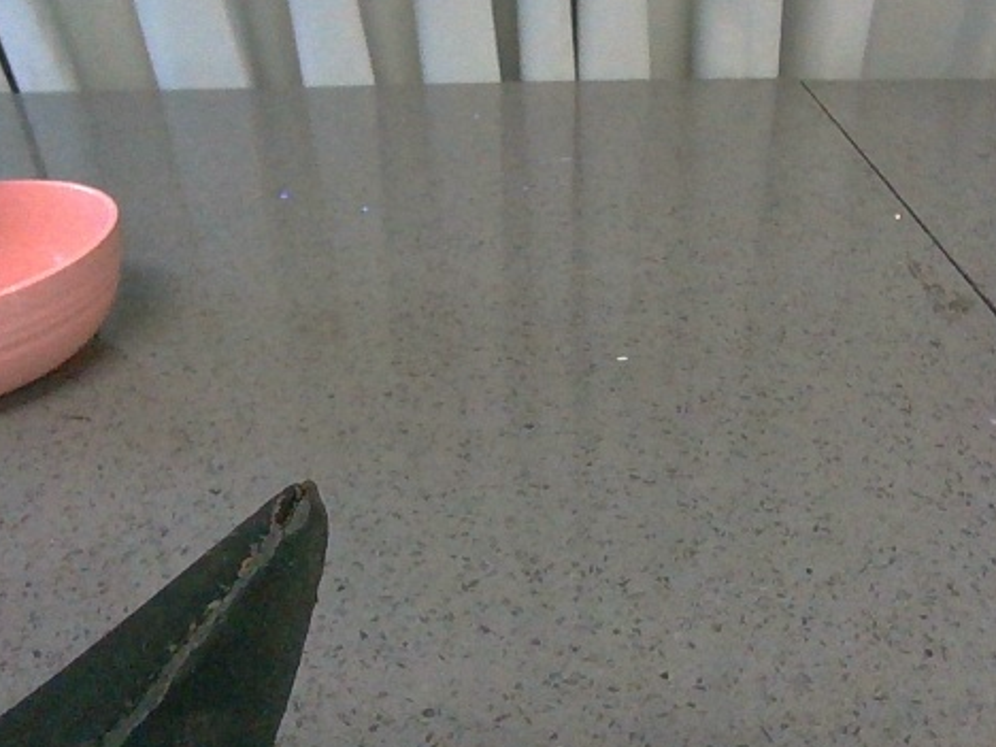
Report fingertip-to-bowl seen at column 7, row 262 range. Roughly is fine. Use a full sentence. Right now, the bowl is 39 centimetres from the gripper tips.
